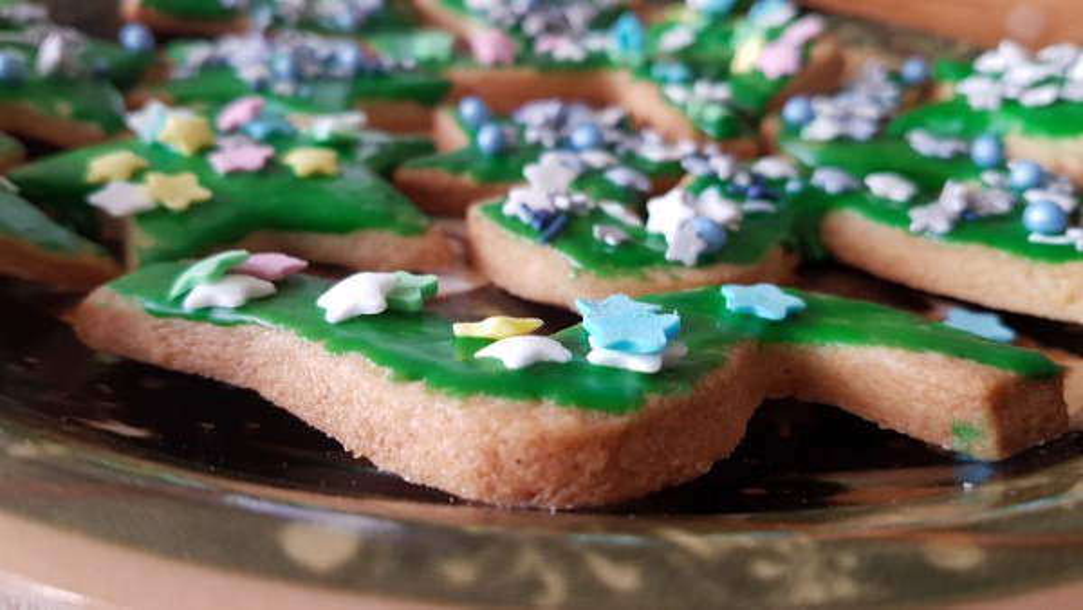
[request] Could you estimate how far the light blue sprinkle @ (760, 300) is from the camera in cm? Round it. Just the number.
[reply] 14
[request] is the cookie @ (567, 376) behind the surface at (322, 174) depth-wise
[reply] no
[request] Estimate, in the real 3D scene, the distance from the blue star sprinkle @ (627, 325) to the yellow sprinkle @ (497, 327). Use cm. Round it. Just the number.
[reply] 1
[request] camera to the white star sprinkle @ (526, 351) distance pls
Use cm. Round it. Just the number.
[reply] 13
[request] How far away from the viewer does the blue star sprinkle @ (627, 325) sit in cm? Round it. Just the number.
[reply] 13
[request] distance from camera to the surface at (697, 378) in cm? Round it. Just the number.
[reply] 13
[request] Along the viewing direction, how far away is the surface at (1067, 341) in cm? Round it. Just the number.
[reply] 15
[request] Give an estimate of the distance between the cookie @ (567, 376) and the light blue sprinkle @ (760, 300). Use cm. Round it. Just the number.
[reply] 2
